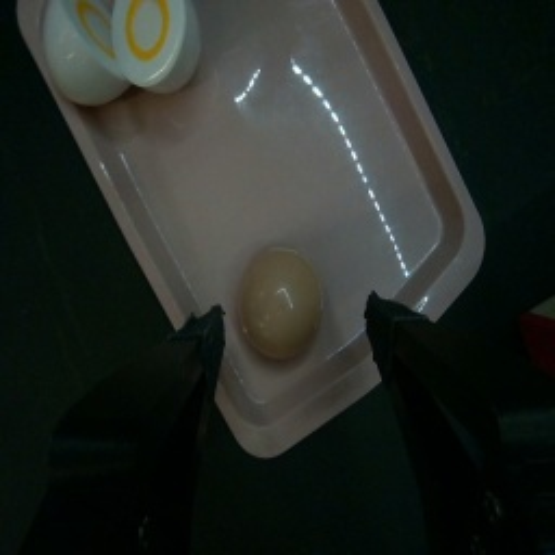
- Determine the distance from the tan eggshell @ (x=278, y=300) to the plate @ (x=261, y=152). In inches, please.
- 2.5 in
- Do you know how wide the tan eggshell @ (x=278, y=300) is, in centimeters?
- 3.9 cm
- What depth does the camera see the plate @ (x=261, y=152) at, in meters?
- 0.183 m
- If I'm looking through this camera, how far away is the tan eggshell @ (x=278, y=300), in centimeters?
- 16.1 cm
